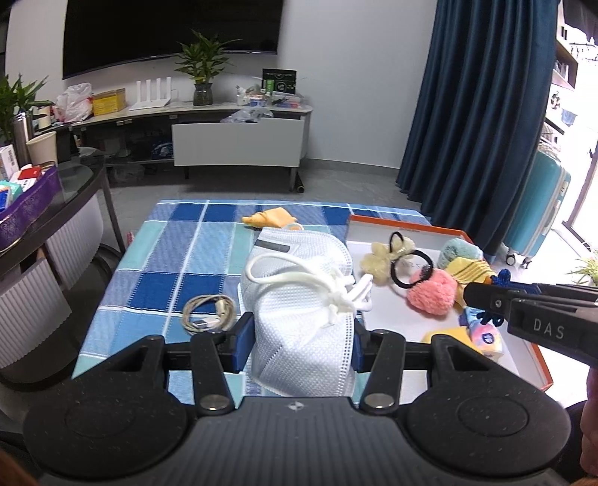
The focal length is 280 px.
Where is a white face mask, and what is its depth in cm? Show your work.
Pixel: (295, 280)
Opposite edges: (246, 309), (354, 317)
Apparent size = √((354 - 246)² + (317 - 309)²) = 108 px
Physical size ≈ 5.2 cm
Depth = focal length × physical size / apparent size = 280 × 5.2 / 108 = 13.5 cm
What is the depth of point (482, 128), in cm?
92.2
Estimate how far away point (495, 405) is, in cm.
4.9
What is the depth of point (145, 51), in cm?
102.4
